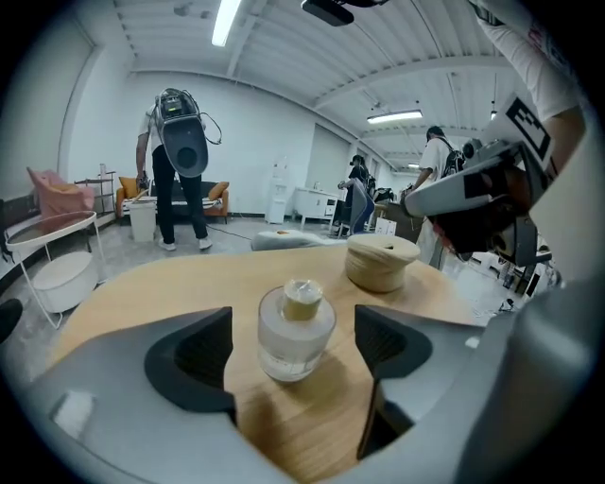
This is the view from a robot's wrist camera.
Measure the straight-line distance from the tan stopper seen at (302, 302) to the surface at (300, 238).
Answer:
67 cm or so.
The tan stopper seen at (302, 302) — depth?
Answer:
Around 10 cm.
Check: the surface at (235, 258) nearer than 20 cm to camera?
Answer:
Nope
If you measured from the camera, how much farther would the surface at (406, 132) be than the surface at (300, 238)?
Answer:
That's about 186 cm.
